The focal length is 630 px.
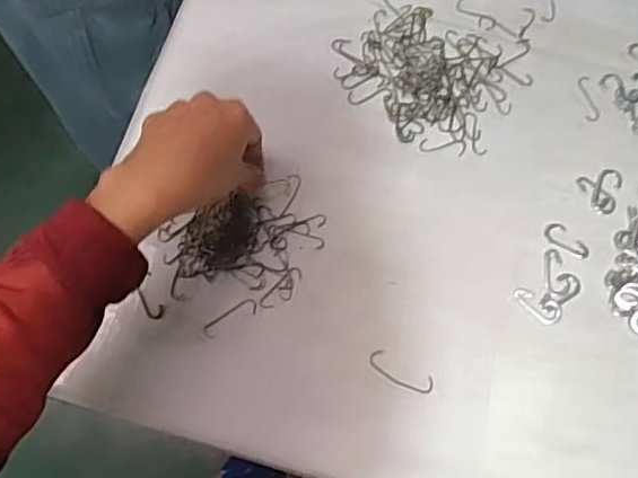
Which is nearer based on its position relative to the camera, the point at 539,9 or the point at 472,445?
the point at 472,445

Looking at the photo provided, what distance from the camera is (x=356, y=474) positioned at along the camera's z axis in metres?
0.443

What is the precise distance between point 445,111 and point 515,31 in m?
0.100

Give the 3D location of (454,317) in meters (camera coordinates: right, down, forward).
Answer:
(0.102, 0.059, 0.471)

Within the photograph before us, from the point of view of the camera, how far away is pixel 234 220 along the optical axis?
494 millimetres

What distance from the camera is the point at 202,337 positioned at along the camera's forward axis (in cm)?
47.2

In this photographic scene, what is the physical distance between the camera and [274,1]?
0.548 m

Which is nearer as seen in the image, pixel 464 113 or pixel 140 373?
pixel 140 373

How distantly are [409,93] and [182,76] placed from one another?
0.189 meters

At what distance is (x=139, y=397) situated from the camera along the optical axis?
45.7 cm

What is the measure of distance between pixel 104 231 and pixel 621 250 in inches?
14.79

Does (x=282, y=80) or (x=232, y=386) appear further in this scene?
(x=282, y=80)

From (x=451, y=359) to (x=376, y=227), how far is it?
0.115m

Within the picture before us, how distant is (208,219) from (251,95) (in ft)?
0.372

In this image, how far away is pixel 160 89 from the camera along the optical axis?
1.736 feet

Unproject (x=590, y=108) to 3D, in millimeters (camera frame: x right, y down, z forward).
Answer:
(226, -109, 521)

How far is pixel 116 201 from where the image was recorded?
0.363 meters

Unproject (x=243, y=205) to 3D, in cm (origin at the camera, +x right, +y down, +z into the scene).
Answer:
(-5.9, -2.6, 49.7)

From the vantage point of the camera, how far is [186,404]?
457 mm

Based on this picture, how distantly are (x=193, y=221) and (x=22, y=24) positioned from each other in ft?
1.216

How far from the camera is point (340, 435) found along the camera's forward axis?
452 millimetres
